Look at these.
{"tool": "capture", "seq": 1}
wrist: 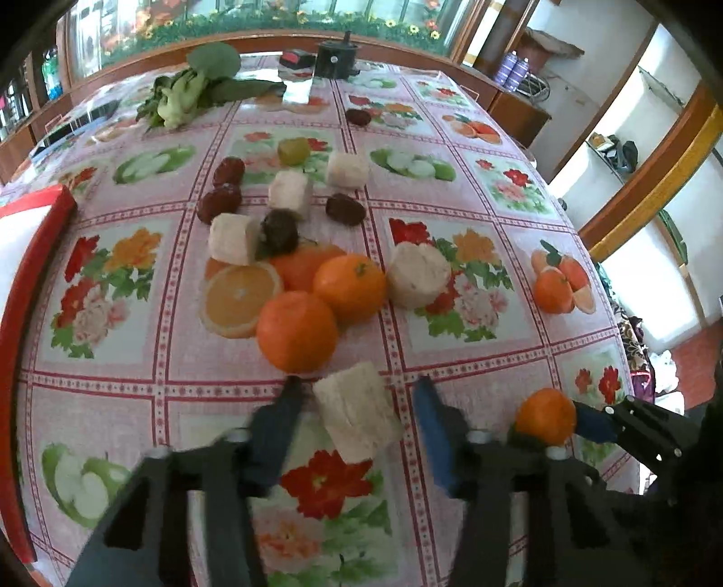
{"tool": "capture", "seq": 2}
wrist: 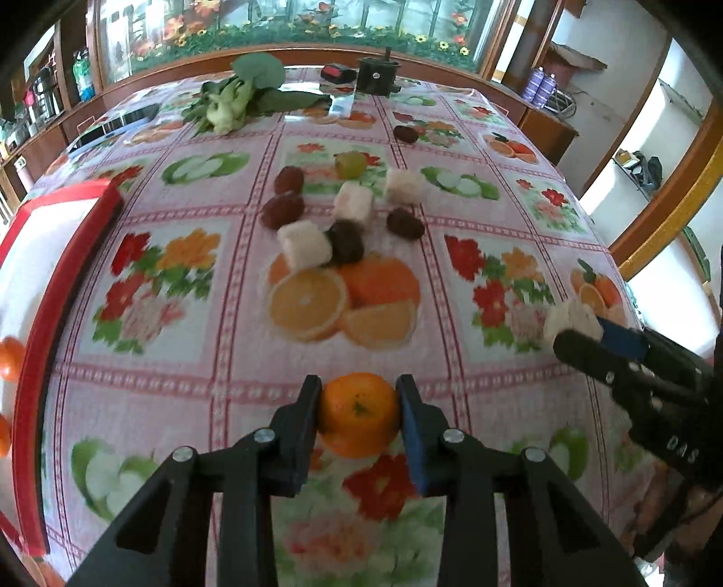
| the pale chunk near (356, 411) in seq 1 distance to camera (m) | 0.102 |
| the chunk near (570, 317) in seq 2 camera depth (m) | 0.119 |
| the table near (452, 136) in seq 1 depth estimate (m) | 0.274 |
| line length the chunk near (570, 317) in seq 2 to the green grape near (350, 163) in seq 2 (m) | 0.185 |
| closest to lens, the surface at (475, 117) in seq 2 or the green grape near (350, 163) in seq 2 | green grape near (350, 163) in seq 2 |
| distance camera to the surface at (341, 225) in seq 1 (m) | 0.173 |
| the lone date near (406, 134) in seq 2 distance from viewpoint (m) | 0.249 |
